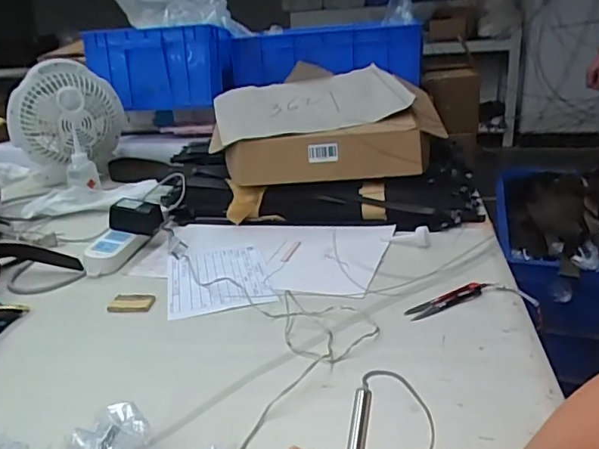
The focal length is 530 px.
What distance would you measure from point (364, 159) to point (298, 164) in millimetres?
137

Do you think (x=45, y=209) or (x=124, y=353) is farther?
(x=45, y=209)

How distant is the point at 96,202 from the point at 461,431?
883 millimetres

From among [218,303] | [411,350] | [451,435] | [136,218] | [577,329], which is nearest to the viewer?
[451,435]

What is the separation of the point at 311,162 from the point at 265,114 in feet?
0.553

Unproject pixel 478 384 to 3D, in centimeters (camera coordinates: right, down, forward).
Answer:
(16.6, 14.8, 49.1)

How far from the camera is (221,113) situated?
3.538ft

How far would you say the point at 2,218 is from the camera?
1.070 metres

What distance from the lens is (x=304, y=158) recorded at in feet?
3.303

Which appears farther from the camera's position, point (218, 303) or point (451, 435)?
point (218, 303)

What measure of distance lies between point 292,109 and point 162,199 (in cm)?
31.7

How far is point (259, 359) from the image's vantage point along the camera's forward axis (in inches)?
22.18

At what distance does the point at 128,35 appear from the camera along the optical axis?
4.432 feet

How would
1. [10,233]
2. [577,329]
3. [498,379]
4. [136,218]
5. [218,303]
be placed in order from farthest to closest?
[577,329], [10,233], [136,218], [218,303], [498,379]

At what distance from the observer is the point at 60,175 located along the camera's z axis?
129.7 centimetres

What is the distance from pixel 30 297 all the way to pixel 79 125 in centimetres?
62.1

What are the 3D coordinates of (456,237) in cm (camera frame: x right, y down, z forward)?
(24.8, 2.1, 83.6)

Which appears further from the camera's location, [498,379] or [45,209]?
[45,209]

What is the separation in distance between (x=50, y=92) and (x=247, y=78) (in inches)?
25.67

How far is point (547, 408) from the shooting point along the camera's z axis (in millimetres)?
451

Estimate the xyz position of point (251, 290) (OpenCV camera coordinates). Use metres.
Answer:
(-0.065, 0.089, 0.712)

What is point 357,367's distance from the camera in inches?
20.99

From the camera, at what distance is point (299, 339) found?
58.9cm
